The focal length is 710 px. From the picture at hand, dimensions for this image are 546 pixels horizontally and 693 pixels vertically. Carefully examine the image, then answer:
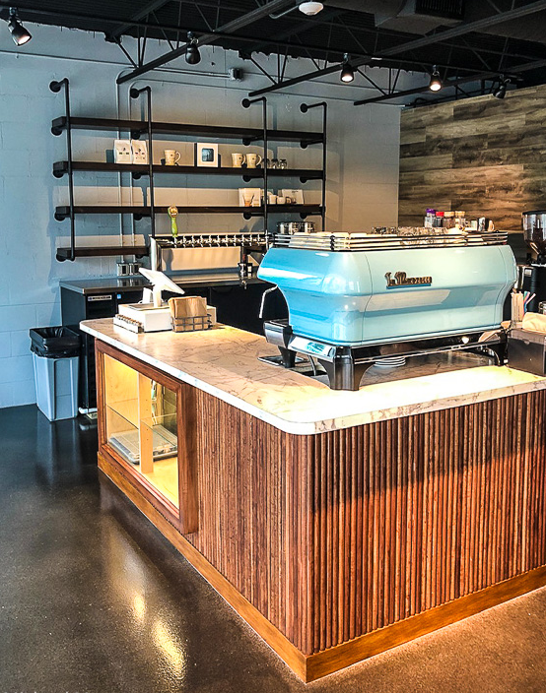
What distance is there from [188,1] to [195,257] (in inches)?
90.1

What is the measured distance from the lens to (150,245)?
6.69 meters

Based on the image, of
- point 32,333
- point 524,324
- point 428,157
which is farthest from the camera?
point 428,157

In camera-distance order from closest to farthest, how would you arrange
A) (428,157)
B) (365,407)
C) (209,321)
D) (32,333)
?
1. (365,407)
2. (209,321)
3. (32,333)
4. (428,157)

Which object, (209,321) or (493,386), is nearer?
(493,386)

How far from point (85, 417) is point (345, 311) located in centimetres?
392

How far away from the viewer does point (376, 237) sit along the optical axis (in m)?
2.79

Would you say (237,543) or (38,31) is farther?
(38,31)

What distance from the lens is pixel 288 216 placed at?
795 cm

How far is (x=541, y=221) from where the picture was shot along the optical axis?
12.2ft

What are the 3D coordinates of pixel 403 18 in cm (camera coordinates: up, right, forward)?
(218, 87, 476)

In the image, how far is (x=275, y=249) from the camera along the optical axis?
3099mm

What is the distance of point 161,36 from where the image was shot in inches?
264

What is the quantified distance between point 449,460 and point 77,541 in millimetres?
1993

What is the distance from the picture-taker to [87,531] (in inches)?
149

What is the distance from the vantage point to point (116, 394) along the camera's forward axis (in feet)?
14.1

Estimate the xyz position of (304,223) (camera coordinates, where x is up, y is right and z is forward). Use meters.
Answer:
(1.31, 0.33, 7.64)

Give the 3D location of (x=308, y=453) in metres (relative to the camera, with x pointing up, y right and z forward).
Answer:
(-0.36, 0.12, 2.41)

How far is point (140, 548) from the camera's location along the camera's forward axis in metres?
3.57

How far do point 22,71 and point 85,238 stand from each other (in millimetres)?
1524

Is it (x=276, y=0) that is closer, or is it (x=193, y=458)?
(x=193, y=458)

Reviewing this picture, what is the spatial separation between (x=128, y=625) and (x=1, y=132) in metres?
4.76

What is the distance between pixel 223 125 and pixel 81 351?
9.36 ft
